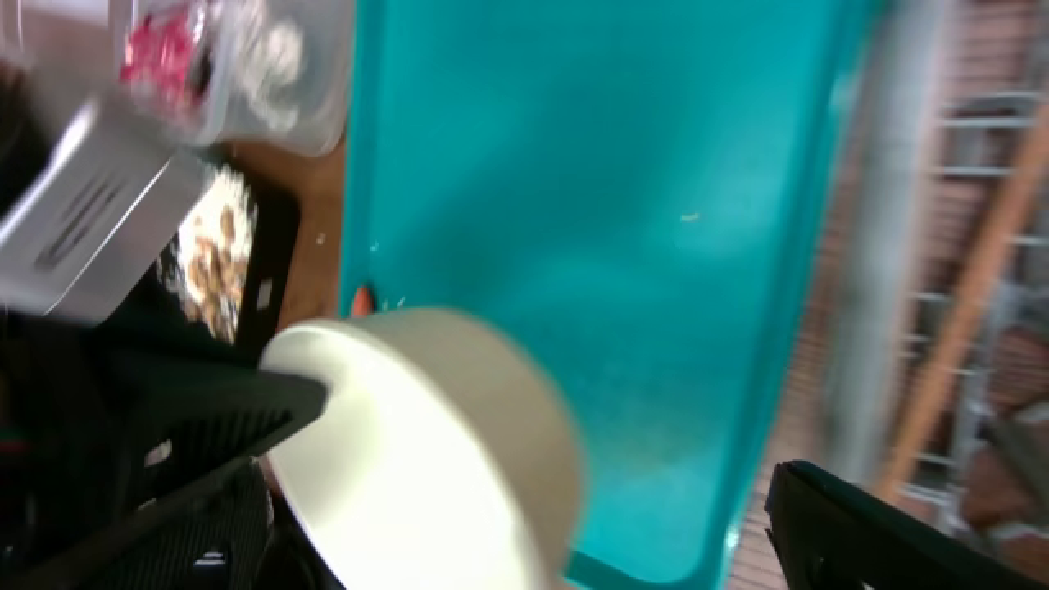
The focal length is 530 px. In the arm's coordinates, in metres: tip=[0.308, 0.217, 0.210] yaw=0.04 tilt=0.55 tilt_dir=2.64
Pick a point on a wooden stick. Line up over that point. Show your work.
Wooden stick: at (1013, 197)
Going straight down, the gripper lands at: (713, 303)
Gap right in the image ~ 0.111 m
Gap up in the image ~ 0.055 m
Image right, in the arm's axes = (cos(yaw), sin(yaw)) = (cos(0.04), sin(0.04)) = (0.999, 0.040)
Image up, in the arm's axes = (-sin(yaw), cos(yaw)) = (-0.040, 0.999)
Move = gap right * image right + gap up * image up = 0.111 * (0.999, 0.040) + 0.055 * (-0.040, 0.999) = (0.109, 0.059) m
Target = tip + move = (0.308, 0.217) + (0.109, 0.059) = (0.417, 0.276) m
Distance to move = sqrt(0.109**2 + 0.059**2) = 0.124 m
Lined up to begin with (within 0.02 m)? 0.124 >= 0.02, so no
